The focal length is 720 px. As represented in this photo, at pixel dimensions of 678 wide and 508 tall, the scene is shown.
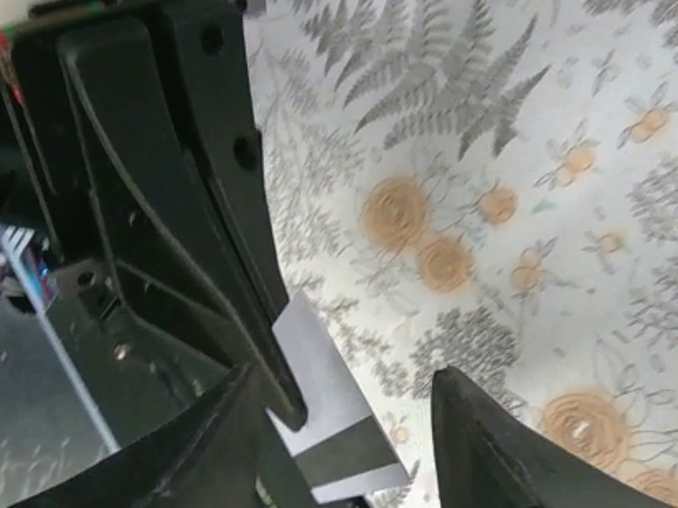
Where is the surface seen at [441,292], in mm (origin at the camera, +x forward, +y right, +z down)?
(363, 52, 20)

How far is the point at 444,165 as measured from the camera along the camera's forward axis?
372 mm

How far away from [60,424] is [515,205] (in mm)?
353

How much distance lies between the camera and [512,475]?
0.09 meters

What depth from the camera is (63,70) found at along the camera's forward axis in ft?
0.62

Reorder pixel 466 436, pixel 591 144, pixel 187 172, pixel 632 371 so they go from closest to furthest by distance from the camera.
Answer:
pixel 466 436 < pixel 187 172 < pixel 632 371 < pixel 591 144

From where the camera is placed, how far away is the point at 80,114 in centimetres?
19.4

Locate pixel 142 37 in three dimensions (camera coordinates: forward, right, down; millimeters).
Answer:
(186, -50, -55)

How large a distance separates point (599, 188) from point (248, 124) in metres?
0.19

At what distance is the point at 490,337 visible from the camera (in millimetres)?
345

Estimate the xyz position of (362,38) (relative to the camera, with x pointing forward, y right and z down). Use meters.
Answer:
(0.412, 0.013, -0.122)

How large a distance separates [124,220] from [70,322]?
1.045ft

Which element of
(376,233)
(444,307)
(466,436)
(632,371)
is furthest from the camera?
(376,233)

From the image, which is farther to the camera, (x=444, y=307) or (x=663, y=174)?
(x=444, y=307)

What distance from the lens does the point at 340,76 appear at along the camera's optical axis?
0.42 m

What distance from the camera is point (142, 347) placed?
1.531 ft

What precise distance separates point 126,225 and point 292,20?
10.16 inches

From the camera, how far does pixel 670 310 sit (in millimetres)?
304

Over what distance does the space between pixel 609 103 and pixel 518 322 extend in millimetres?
110

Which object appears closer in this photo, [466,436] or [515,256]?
[466,436]

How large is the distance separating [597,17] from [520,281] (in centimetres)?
13.0

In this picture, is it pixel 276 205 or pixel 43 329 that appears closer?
pixel 276 205

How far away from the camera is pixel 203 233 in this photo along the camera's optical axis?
203 millimetres
